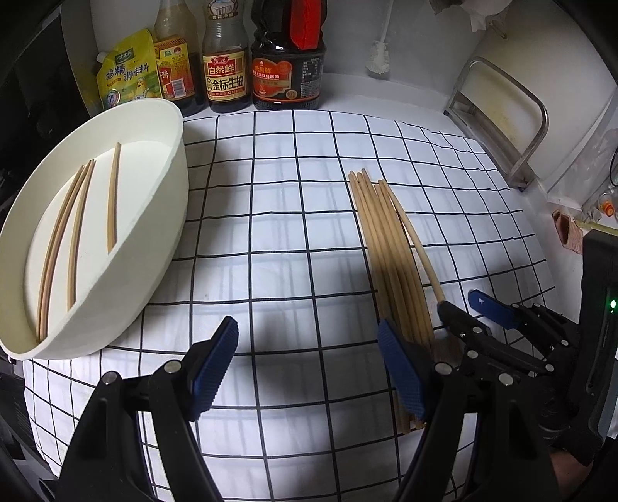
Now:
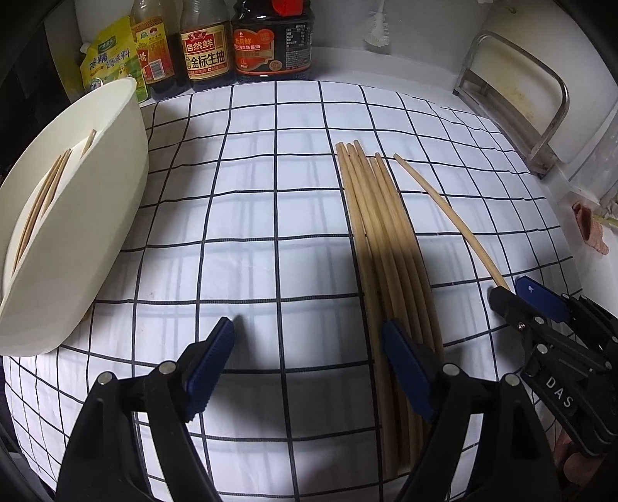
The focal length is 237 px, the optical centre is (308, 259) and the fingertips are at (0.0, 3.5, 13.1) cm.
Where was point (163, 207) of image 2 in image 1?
[207, 223]
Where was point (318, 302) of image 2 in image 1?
[342, 297]
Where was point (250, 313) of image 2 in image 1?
[293, 307]
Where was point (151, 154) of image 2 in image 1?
[189, 173]
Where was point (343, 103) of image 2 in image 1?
[351, 133]
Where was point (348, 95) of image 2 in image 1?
[355, 125]
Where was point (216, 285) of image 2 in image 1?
[264, 287]
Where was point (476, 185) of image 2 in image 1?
[460, 203]
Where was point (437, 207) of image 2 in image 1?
[427, 224]
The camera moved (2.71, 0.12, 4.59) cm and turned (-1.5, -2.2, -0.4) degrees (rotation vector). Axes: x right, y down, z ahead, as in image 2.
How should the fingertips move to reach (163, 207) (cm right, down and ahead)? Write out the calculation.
Same point in image 1: (207, 223)
Lens distortion: too large to triangulate
Depth by eye ≈ 15.0 cm
Right of the camera ≈ -10.8 cm
Down from the camera ≈ -3.8 cm
From the fingertips = (right, down, depth) - fingertips = (-10.8, -3.8, 15.0) - (0.0, 3.5, 13.1) = (-10.8, -7.3, 1.9) cm
Between the fingers? no
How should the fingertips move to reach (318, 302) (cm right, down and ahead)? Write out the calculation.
Same point in image 1: (342, 297)
Lens distortion: small
With the camera's turn undone = (342, 297) rotated by (1.5, 2.2, 0.4) degrees = (351, 291)
Shift in x = 351 - 318 = 33 px
Pixels from centre = 351 - 308 = 43 px
Depth = (focal length * move right - pixels from centre * move ahead) / shift = (237 * 2.71 - 43 * 4.59) / 33 = (642.27 - 197.37) / 33 = 444.9 / 33 = 13.5 cm
Right of the camera = (x - centre x) * depth / focal length = (318 - 308) * 13.5 / 237 = 0.6 cm
Down from the camera = (y - centre y) * depth / focal length = (302 - 259) * 13.5 / 237 = 2.4 cm
From the fingertips = (right, down, depth) - fingertips = (0.6, 2.4, 13.5) - (0.0, 3.5, 13.1) = (0.6, -1.1, 0.4) cm
Between the fingers? maybe
